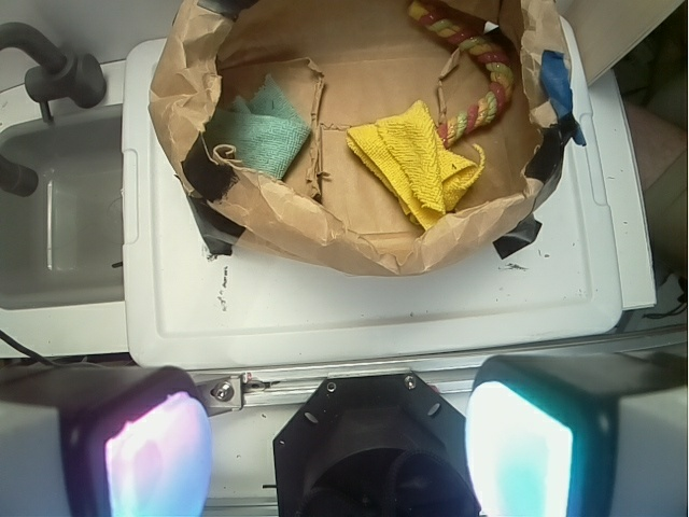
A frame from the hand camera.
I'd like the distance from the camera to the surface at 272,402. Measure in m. 0.274 metres.
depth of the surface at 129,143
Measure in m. 0.300 metres.
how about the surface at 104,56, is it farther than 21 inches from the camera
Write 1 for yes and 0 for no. 0
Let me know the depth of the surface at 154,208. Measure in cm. 29.3 centimetres.
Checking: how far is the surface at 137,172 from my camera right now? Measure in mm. 296 millimetres.
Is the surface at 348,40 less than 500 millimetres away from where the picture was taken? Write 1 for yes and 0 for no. 1
